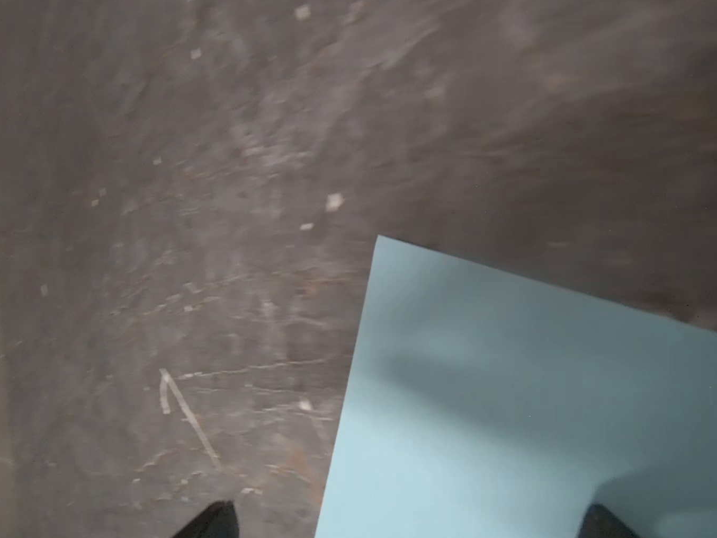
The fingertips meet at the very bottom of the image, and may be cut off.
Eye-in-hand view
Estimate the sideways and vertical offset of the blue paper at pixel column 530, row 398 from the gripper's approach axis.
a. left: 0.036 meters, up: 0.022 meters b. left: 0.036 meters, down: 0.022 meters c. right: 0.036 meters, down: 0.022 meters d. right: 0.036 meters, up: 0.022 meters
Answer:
d
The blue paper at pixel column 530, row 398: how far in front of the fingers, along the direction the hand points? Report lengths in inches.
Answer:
0.8 inches
